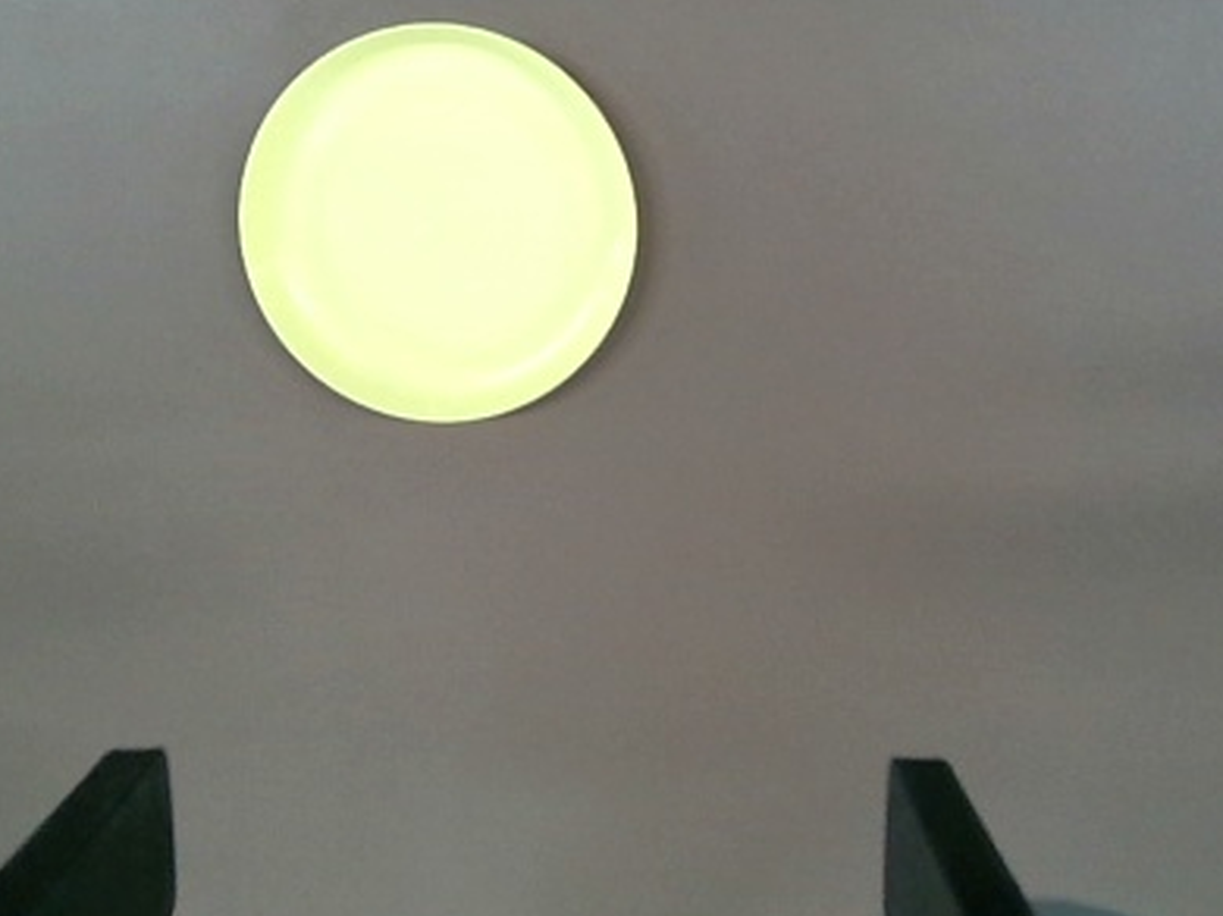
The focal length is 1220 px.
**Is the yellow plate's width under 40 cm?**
yes

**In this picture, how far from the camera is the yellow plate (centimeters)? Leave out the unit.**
57.4

